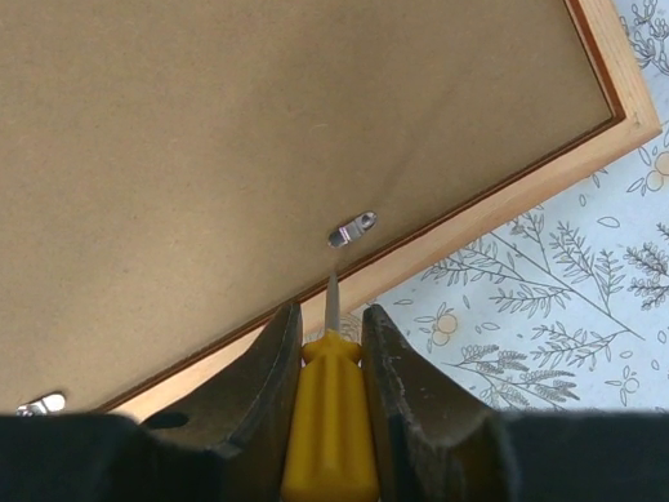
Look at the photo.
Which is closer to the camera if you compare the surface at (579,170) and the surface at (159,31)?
surface at (159,31)

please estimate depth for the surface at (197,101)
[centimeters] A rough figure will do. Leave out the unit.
23

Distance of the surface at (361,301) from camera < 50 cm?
Yes.

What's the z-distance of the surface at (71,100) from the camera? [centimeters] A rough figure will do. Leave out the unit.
22

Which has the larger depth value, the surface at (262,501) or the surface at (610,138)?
surface at (610,138)

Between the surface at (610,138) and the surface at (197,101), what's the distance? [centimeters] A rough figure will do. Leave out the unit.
18

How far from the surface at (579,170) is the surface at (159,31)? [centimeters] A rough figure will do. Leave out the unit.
19

